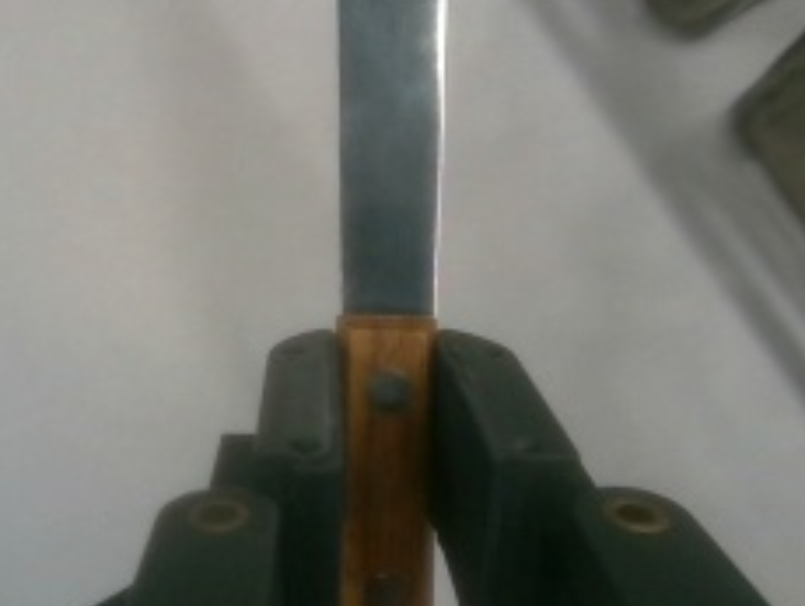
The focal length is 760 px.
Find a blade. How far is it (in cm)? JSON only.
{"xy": [383, 134], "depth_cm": 8.5}
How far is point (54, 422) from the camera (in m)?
0.173
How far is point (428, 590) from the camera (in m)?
0.089
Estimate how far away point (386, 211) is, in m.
0.087
